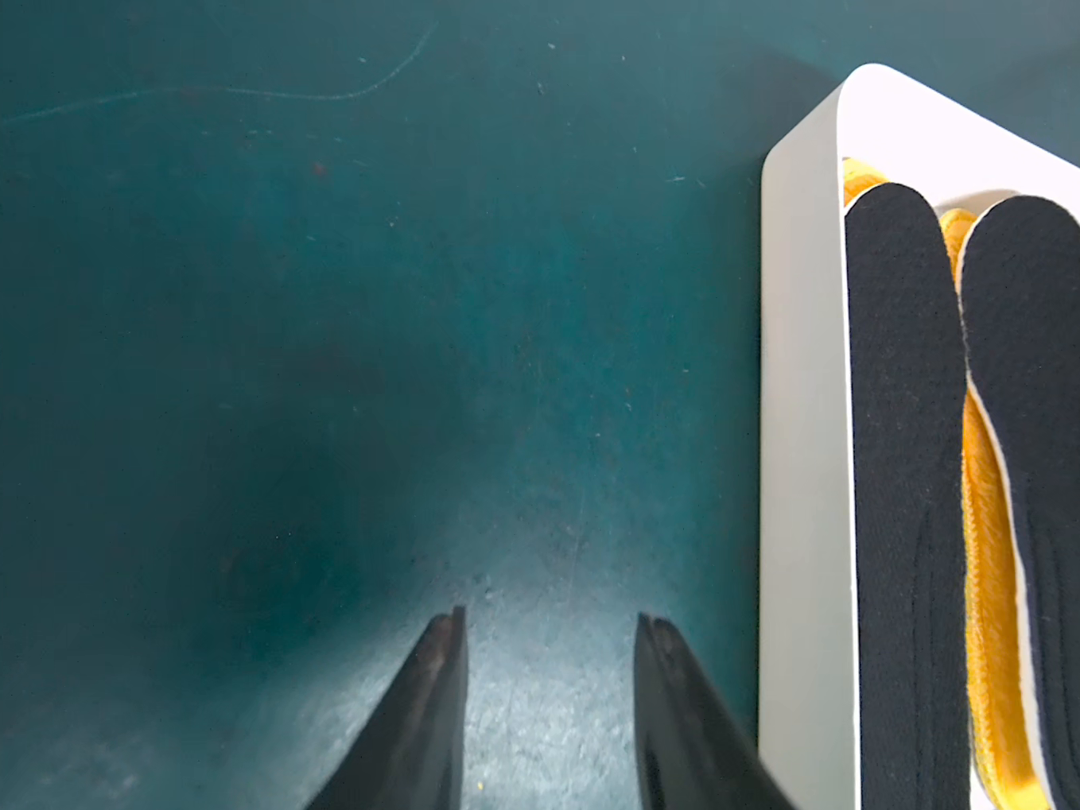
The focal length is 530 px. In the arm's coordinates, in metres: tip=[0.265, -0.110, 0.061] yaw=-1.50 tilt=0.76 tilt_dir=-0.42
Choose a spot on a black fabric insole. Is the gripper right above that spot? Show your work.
Black fabric insole: pixel (1058, 367)
Going straight down, the gripper lands at: (478, 588)
Gap right in the picture ~ 0.235 m
Gap up in the picture ~ 0.067 m
Picture right, in the arm's axes = (cos(yaw), sin(yaw)) = (cos(-1.50), sin(-1.50)) = (0.071, -0.997)
Picture up, in the arm's axes = (-sin(yaw), cos(yaw)) = (0.997, 0.071)
Move = gap right * picture right + gap up * picture up = 0.235 * (0.071, -0.997) + 0.067 * (0.997, 0.071) = (0.083, -0.230) m
Goal = tip + move = (0.265, -0.110) + (0.083, -0.230) = (0.348, -0.340) m
Length of the move = sqrt(0.083**2 + (-0.230)**2) = 0.245 m
Lined up (within 0.02 m)? 0.245 >= 0.02, so no
